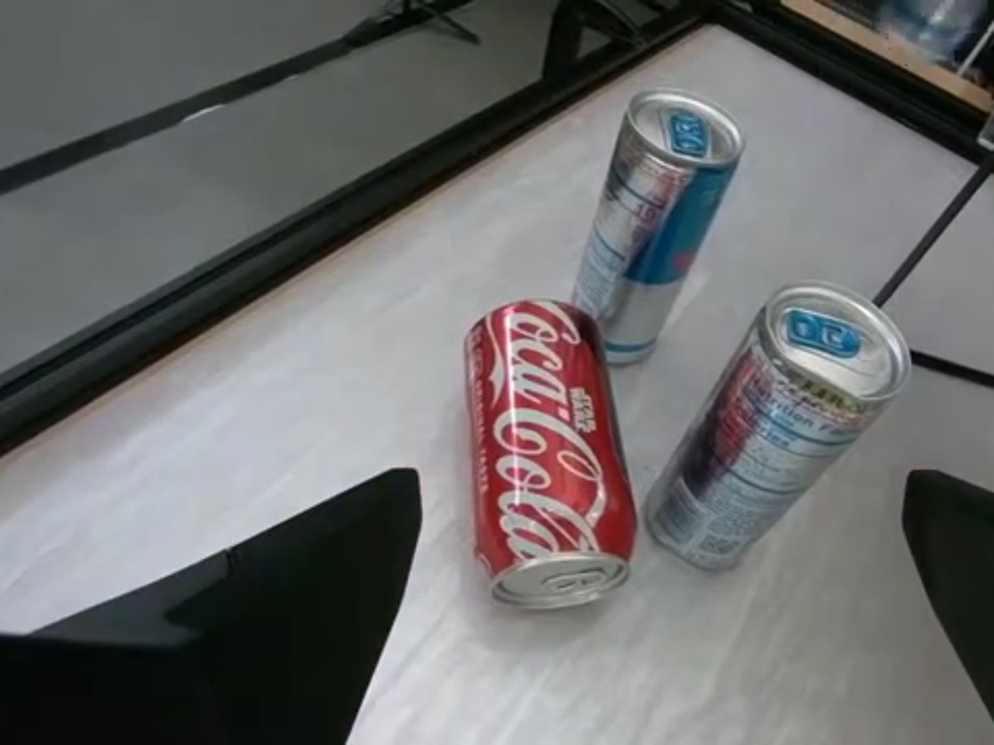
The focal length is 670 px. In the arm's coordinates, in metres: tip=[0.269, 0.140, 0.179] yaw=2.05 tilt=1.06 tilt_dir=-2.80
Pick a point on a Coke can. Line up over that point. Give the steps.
Coke can: at (545, 456)
Spot straight below the gripper: (507, 740)
Error right in the image ≈ -0.001 m
Error up in the image ≈ 0.082 m
Image right, in the arm's axes = (cos(yaw), sin(yaw)) = (cos(2.05), sin(2.05)) = (-0.461, 0.887)
Image up, in the arm's axes = (-sin(yaw), cos(yaw)) = (-0.887, -0.461)
Move = error right * image right + error up * image up = -0.001 * (-0.461, 0.887) + 0.082 * (-0.887, -0.461) = (-0.072, -0.039) m
New position = tip + move = (0.269, 0.140) + (-0.072, -0.039) = (0.197, 0.101) m
Distance to move = sqrt((-0.072)^2 + (-0.039)^2) = 0.082 m
Lined up before moving (within 0.02 m)? 0.082 >= 0.02, so no
